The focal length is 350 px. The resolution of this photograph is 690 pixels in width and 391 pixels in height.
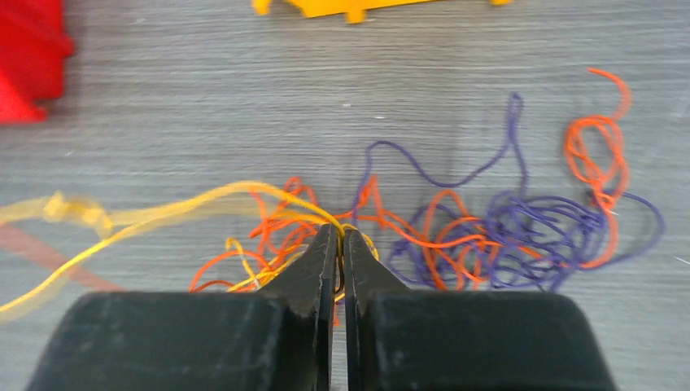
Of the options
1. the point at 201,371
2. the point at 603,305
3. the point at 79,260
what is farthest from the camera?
the point at 79,260

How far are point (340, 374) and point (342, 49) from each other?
0.20m

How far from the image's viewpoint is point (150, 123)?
227 millimetres

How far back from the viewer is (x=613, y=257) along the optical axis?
0.648 ft

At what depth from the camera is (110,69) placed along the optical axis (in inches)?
9.18

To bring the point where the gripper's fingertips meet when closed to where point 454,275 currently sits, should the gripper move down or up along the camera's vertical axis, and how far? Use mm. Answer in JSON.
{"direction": "down", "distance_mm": 29}

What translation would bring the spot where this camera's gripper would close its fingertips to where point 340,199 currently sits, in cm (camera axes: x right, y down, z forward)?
(-0.1, -1.5, 6.3)

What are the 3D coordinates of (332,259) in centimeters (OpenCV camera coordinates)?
(-0.4, 1.9, 10.7)

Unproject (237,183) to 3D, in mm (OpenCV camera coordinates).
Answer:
(-68, -8, 219)

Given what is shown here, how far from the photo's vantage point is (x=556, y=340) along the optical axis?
1.26 inches

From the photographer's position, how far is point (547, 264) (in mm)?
200

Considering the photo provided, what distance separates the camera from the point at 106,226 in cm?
22.2

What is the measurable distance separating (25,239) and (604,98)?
1.220 ft

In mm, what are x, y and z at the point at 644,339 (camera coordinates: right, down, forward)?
(164, 78, 192)

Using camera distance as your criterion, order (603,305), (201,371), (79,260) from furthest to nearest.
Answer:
1. (79,260)
2. (603,305)
3. (201,371)

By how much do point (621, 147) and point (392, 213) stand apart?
13.9cm

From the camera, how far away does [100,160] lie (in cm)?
22.7

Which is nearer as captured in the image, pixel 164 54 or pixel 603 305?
pixel 603 305

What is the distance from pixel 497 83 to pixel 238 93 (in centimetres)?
16.2

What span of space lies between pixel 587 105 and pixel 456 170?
8.6 cm

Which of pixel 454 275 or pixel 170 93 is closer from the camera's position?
pixel 454 275

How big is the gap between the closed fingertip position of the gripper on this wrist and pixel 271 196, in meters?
0.08

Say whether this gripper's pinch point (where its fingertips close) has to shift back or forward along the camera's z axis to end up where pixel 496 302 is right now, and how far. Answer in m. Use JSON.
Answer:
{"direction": "back", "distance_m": 0.115}

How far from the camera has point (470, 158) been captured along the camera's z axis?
20.9 cm

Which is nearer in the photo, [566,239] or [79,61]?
[566,239]

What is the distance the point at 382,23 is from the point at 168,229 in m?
0.19

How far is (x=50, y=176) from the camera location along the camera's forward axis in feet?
0.75
